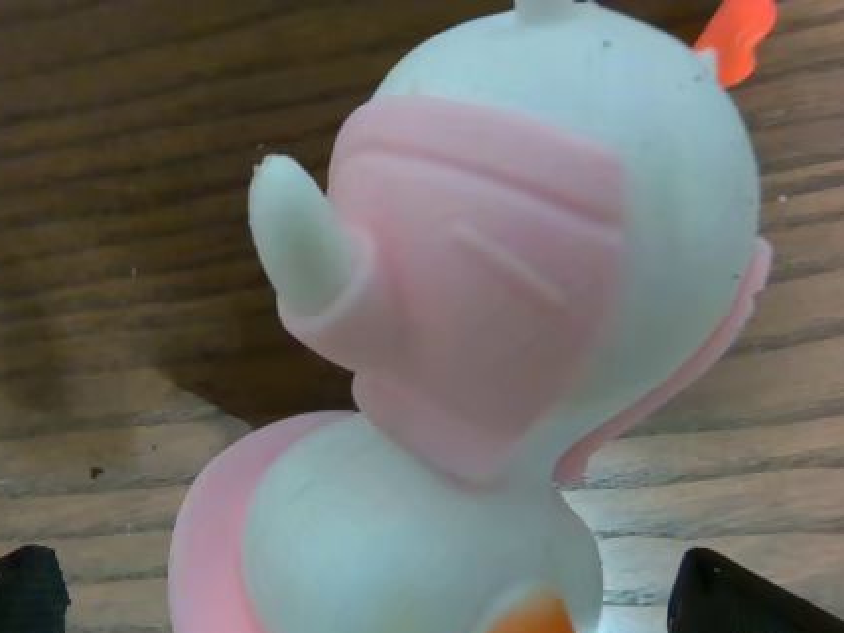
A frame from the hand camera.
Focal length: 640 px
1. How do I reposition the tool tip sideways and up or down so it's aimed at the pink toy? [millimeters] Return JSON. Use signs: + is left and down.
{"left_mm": -17, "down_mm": -52}
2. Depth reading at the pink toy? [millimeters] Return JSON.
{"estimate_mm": 64}
